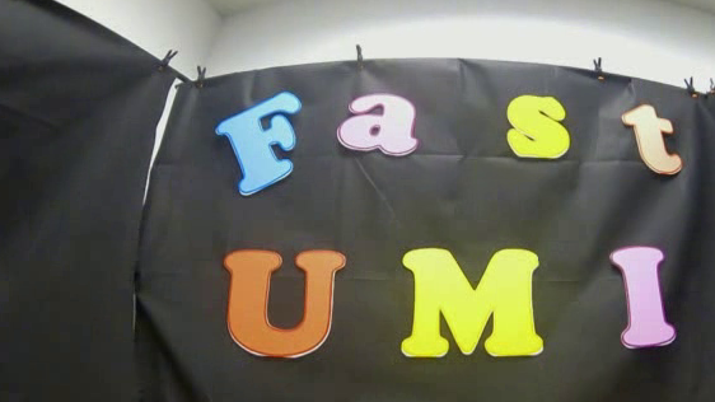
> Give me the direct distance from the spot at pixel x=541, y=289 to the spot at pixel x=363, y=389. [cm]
49.6
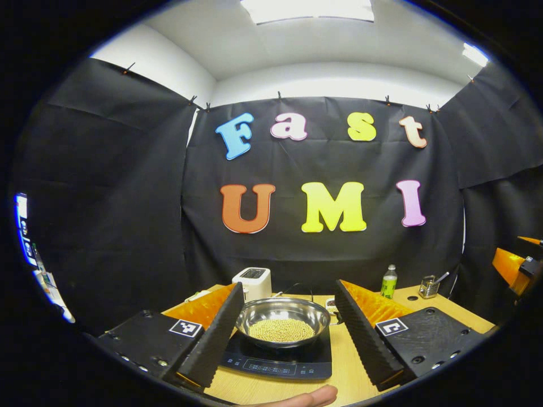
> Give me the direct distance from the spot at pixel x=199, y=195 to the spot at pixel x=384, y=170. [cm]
106.2
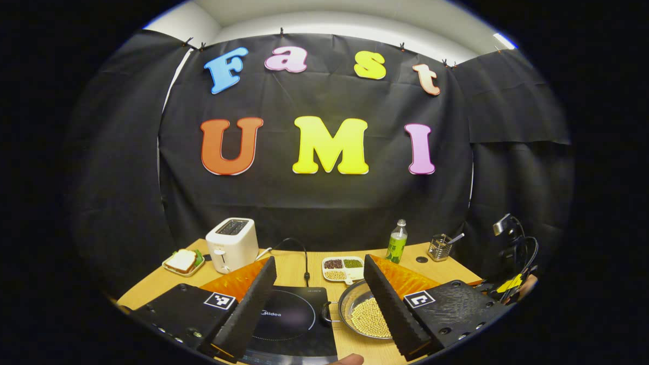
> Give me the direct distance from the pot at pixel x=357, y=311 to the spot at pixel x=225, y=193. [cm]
69.6
